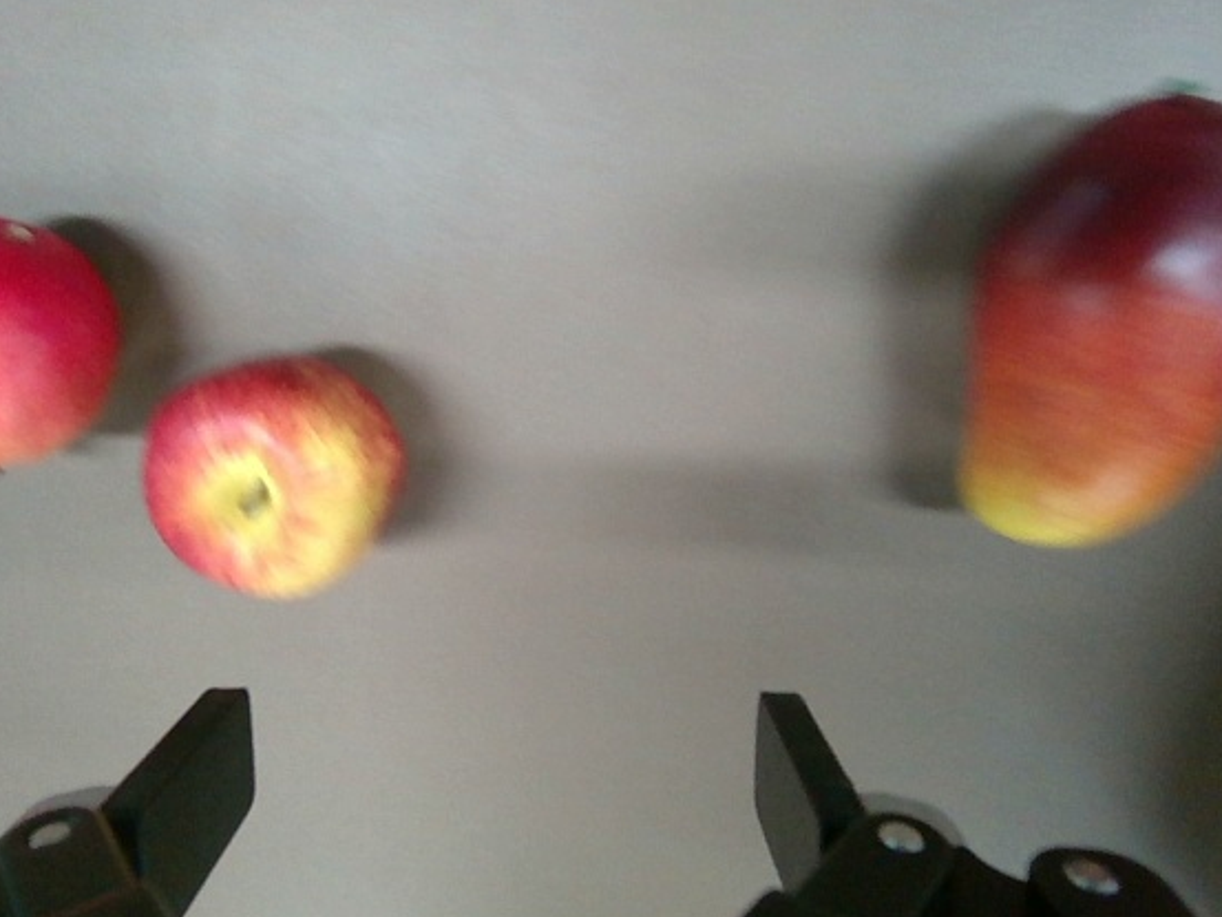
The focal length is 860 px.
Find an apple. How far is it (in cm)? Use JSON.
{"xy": [268, 478], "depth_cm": 24.6}
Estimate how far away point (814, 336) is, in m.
0.271
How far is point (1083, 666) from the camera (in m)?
0.288
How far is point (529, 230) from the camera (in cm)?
27.5
